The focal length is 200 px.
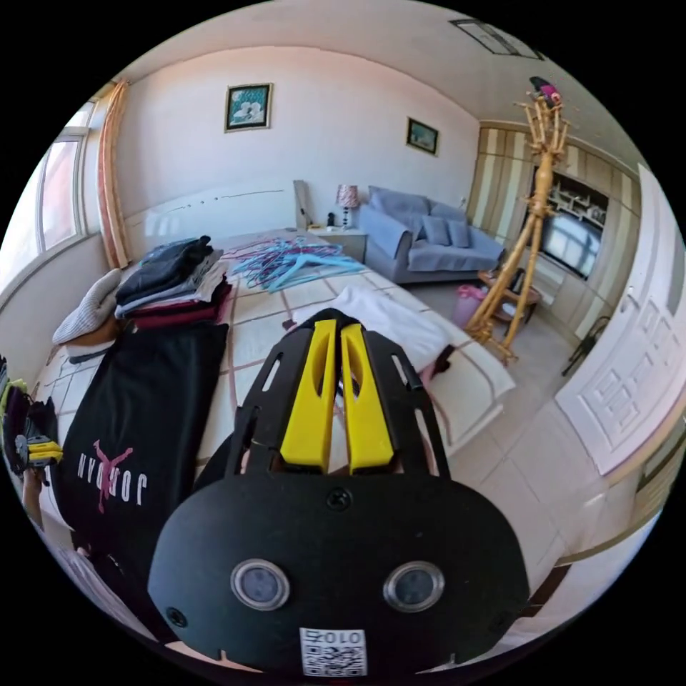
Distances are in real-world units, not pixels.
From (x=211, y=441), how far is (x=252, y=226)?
1.953 metres

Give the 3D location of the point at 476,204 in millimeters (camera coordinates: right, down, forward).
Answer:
(2052, -2245, 2190)

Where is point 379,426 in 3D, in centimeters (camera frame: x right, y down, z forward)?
(1.3, 2.7, 6.8)

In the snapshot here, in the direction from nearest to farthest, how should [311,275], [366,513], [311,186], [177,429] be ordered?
[366,513]
[177,429]
[311,275]
[311,186]

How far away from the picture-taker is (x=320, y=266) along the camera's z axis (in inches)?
32.19

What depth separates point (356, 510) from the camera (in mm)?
42

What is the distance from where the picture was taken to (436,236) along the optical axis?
201.0 cm

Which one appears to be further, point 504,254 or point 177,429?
point 504,254

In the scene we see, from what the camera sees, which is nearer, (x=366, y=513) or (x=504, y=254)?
(x=366, y=513)

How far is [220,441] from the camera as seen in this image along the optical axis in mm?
270

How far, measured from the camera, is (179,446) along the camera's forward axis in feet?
0.786

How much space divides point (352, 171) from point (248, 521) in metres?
2.461

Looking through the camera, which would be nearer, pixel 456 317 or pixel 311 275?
pixel 311 275

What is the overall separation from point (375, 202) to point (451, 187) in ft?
4.798

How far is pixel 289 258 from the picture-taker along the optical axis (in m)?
0.788

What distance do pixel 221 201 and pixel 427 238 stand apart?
2185mm

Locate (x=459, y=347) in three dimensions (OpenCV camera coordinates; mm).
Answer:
(293, -6, 459)

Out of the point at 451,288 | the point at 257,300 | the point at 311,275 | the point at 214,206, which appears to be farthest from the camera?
the point at 451,288

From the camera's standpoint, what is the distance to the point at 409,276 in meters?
1.727

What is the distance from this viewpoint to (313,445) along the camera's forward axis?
0.063 metres

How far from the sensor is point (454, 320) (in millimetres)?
1500

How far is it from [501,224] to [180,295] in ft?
12.104

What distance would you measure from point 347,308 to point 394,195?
2.165 meters
